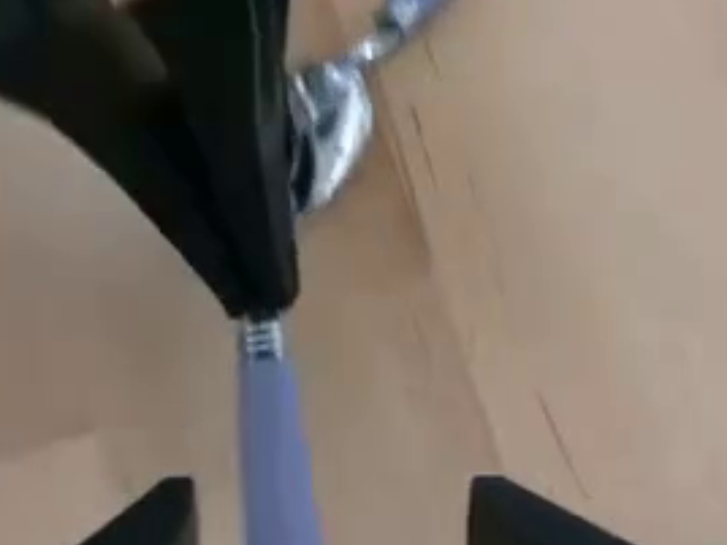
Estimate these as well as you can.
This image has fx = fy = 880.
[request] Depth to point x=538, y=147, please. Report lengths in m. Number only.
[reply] 0.251
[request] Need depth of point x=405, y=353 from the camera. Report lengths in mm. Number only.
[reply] 222
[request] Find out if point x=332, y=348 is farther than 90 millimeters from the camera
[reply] Yes
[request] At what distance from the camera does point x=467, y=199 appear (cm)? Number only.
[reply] 24.3
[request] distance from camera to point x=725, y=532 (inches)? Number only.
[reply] 7.9
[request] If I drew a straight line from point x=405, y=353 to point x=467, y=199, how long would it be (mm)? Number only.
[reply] 48
